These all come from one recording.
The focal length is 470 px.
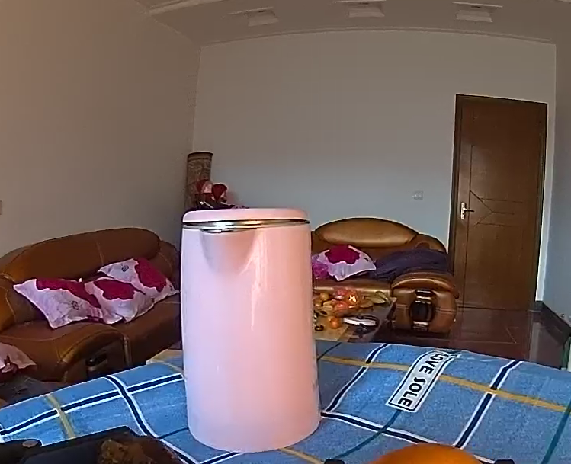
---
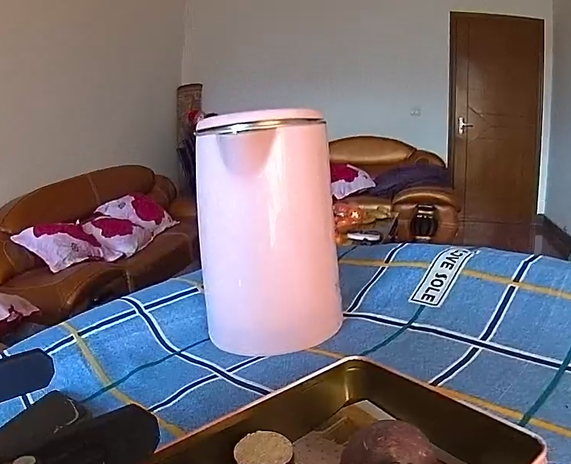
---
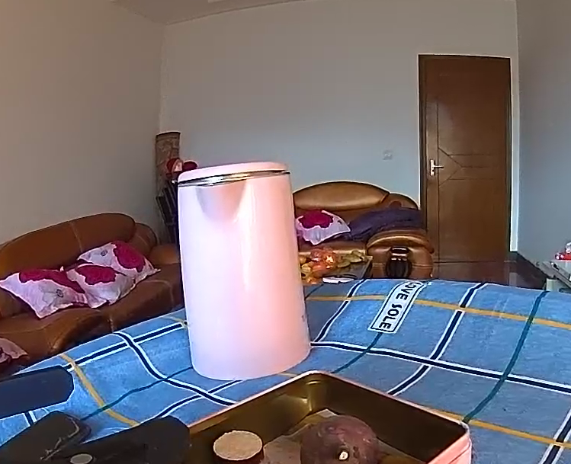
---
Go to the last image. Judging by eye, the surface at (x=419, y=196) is 4.38 metres from the camera.
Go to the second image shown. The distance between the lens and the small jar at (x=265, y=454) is 0.23 metres.
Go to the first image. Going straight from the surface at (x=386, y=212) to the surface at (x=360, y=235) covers 0.51 metres.
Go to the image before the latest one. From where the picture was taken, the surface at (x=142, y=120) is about 4.09 metres away.
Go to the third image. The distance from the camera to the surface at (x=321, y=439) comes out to 0.26 metres.
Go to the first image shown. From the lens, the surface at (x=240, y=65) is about 4.70 metres away.
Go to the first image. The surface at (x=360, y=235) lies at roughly 3.99 metres from the camera.
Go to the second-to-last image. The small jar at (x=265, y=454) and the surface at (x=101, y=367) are 0.24 metres apart.
